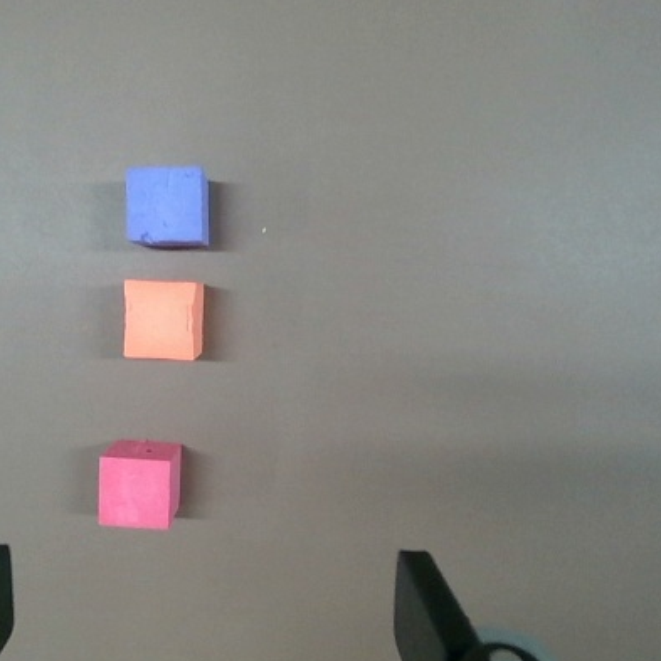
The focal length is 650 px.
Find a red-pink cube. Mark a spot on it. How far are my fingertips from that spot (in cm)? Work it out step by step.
Where the fingertips would meet: at (204, 586), depth ≈ 16.4 cm
Red-pink cube: at (137, 468), depth ≈ 54.4 cm
Forward = object depth − fingertip depth = 54.4 − 16.4 = 38.0 cm
Right of the fingertips ≈ -8.0 cm
Down from the fingertips ≈ 4.5 cm
Distance = √(forward² + right² + down²) = √(38.0² + (-8.0)² + 4.5²) = 39.1 cm
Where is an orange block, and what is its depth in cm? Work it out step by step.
Pixel: (163, 311)
Edges: (162, 359), (165, 281)
Size in the image = √((165 − 162)² + (359 − 281)²) = 78 px
Actual size ≈ 6.3 cm
Distance from the camera = focal length × actual size / size in the image = 650 × 6.3 / 78 = 52.5 cm
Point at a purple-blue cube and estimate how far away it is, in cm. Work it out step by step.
Pixel: (167, 197)
Edges: (126, 206), (207, 206)
Size in the image = 207 − 126 = 81 px
Actual size ≈ 6.5 cm
Distance from the camera = focal length × actual size / size in the image = 650 × 6.5 / 81 = 52.2 cm
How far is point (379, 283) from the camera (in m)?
0.579
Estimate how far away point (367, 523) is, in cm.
59.7
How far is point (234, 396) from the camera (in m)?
0.594
